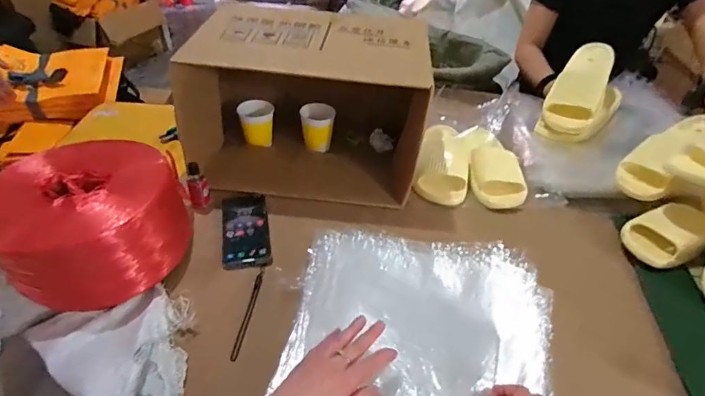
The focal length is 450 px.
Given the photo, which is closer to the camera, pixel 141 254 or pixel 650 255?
pixel 141 254

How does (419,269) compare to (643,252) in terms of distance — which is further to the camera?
(643,252)

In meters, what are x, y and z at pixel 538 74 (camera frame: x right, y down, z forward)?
(0.528, -0.348, 1.294)

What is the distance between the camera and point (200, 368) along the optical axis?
21.87 inches

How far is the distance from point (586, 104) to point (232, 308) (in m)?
0.815

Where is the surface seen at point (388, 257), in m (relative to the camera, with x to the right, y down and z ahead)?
(0.054, 0.091, 0.675)

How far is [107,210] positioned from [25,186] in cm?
13.6

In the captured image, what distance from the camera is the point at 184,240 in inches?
27.07

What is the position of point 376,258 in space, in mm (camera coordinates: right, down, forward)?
(37, 92, 669)

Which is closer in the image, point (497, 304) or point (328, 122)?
point (497, 304)

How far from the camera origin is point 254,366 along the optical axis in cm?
56.3

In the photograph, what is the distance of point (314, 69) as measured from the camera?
70.4cm

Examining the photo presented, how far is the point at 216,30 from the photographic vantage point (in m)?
0.765

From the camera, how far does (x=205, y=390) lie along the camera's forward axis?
53.8 centimetres

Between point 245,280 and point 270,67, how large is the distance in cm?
32.7

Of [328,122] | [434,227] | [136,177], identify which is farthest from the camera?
[328,122]

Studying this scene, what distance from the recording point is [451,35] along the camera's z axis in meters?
1.480

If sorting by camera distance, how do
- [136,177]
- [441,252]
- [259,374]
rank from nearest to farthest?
[259,374]
[136,177]
[441,252]

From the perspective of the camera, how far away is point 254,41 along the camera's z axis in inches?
29.50

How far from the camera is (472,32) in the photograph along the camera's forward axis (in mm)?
2584

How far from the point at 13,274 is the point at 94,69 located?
797mm

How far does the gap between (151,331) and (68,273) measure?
14.4 cm

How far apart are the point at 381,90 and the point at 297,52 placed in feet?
0.819
